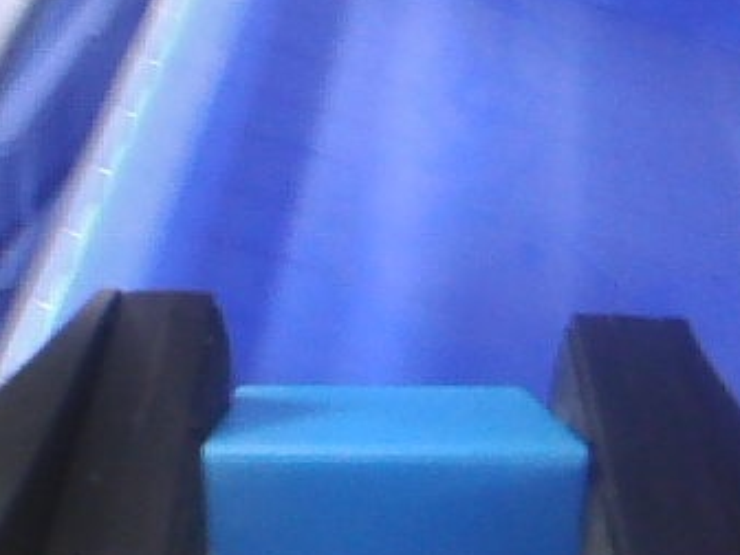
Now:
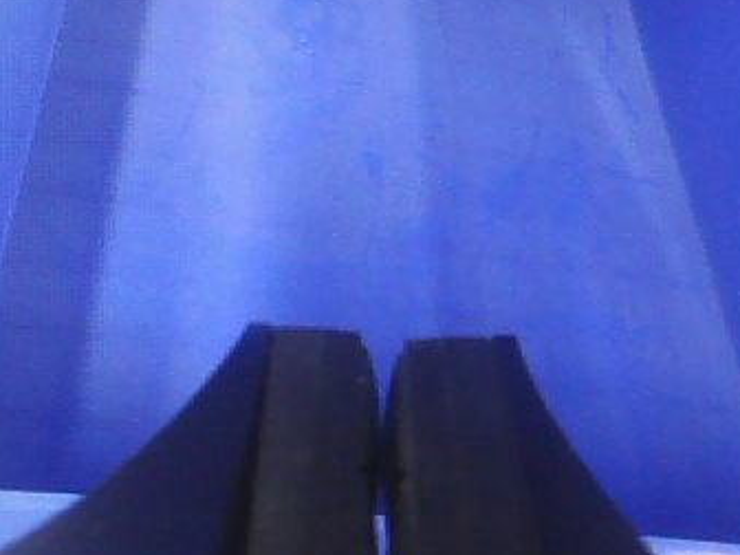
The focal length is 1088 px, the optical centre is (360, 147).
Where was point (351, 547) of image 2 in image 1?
on the gripper
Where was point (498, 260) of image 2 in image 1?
hidden
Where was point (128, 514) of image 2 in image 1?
on the gripper
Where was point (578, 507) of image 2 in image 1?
on the gripper
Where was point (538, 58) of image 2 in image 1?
[703, 165]
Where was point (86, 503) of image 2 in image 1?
on the gripper
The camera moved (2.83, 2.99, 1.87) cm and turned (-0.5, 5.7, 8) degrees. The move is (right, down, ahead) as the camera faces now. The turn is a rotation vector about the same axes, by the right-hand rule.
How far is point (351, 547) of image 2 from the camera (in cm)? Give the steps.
In image 1: it moves with the camera, so can't triangulate
Estimated depth: about 8.6 cm
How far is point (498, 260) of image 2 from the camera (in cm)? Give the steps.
In image 1: hidden, so can't triangulate
Estimated depth: about 46.4 cm
